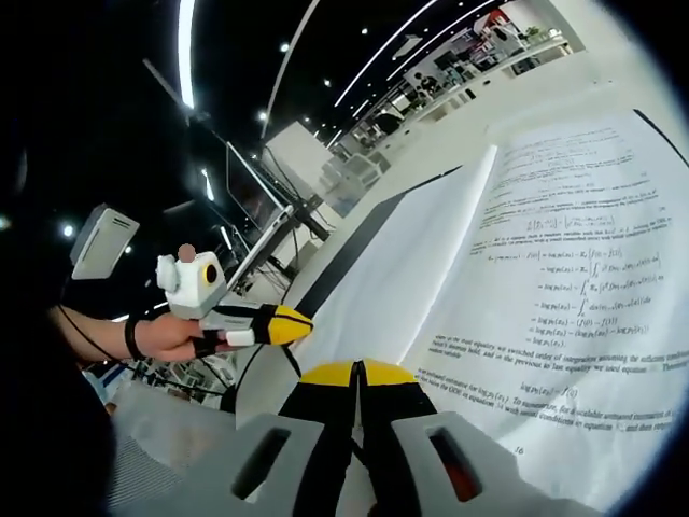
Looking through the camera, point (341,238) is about 48.3 cm away.
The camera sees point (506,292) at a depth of 9.1 cm.
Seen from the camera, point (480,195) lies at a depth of 16.7 cm.
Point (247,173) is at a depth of 50.7 cm.
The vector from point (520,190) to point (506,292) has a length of 8.9 cm.
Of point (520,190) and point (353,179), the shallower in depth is point (520,190).
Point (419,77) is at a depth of 353.7 cm.
